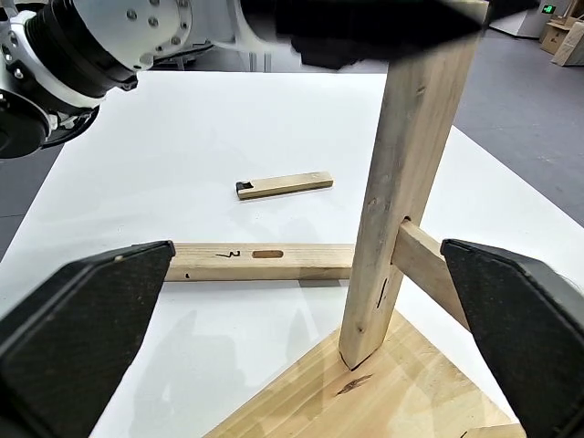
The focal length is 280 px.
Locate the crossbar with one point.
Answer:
(427, 266)

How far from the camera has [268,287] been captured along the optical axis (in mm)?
285

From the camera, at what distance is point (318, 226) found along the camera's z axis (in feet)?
1.164

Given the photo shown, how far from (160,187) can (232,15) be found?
27.2 centimetres

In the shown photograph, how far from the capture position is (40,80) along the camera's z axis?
175 mm

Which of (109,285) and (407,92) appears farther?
(407,92)

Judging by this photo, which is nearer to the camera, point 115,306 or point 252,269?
point 115,306

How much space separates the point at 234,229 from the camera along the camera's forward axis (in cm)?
33.9

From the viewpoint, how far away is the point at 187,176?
1.334ft

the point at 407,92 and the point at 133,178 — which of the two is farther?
the point at 133,178

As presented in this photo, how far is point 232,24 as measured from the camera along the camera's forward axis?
17.7 cm

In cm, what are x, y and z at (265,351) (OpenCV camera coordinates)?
(-3.1, 10.3, 24.0)

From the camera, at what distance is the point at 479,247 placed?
8.1 cm

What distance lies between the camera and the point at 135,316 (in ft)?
0.253

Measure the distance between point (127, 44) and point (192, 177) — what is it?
241mm

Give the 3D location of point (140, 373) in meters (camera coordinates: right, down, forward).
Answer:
(-0.128, 0.112, 0.221)

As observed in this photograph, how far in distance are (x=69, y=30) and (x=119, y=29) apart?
2.8cm

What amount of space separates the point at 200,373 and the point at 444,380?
19.2 cm
